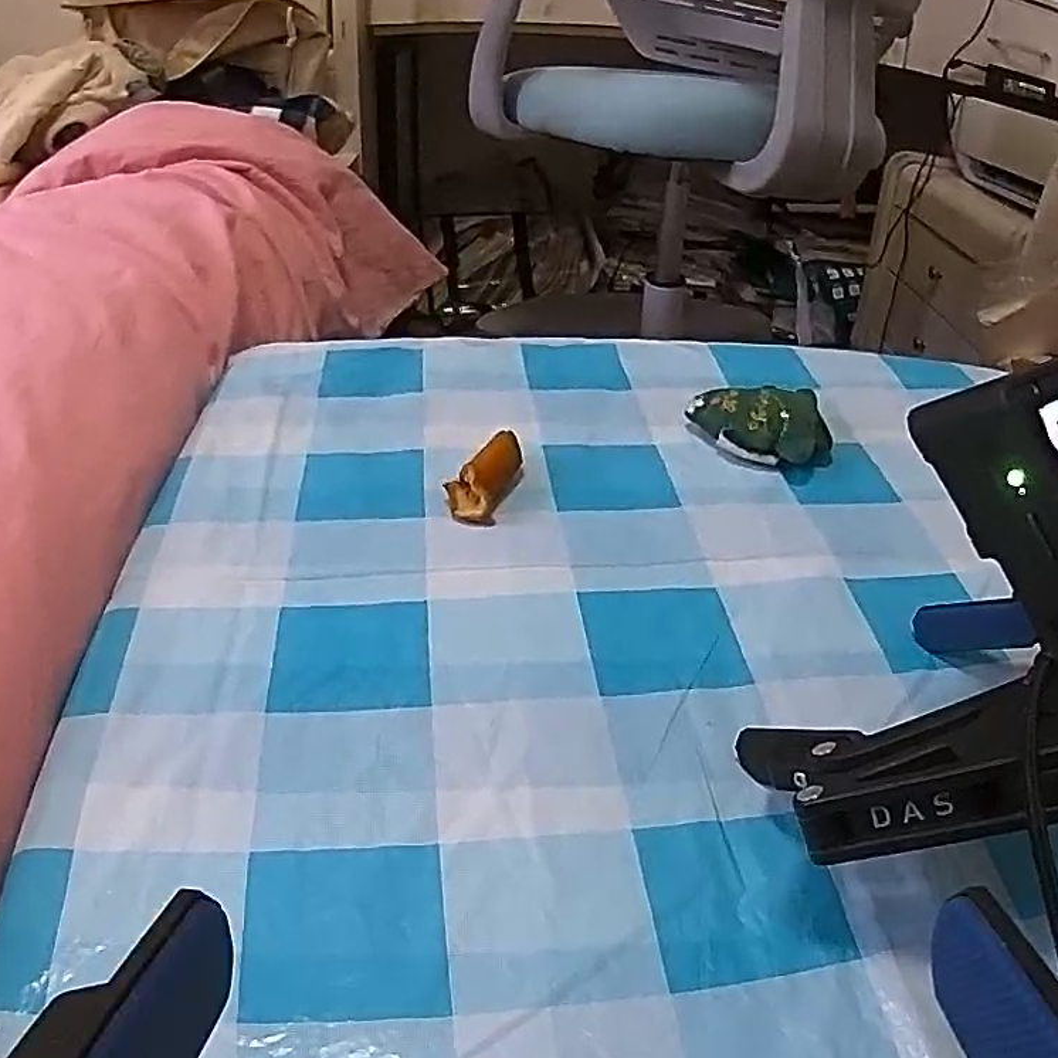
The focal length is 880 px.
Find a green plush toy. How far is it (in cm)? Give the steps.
Location: (762, 424)
Edges: (691, 429), (828, 429)
Size in the image = 828 - 691 = 137 px
Physical size: about 6.9 cm
Distance = focal length * physical size / size in the image = 880 * 6.9 / 137 = 44.3 cm
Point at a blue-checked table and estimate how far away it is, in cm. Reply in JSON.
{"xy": [443, 811], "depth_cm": 25.7}
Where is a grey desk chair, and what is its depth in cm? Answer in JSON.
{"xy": [726, 17], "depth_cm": 64.6}
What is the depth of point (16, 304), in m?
0.405
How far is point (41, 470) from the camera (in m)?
0.313
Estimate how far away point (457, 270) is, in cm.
147.1
